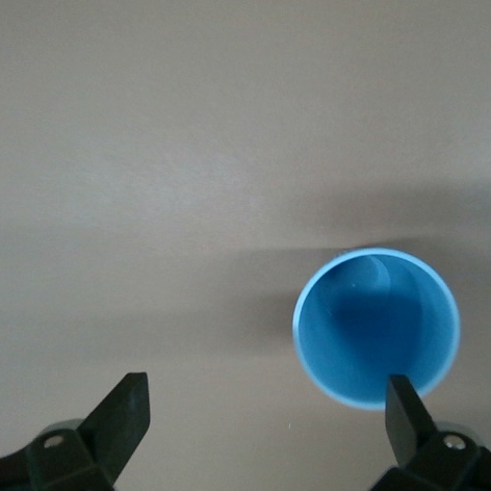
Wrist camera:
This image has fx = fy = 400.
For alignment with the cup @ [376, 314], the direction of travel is right.
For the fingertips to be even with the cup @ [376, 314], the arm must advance 128 millimetres.
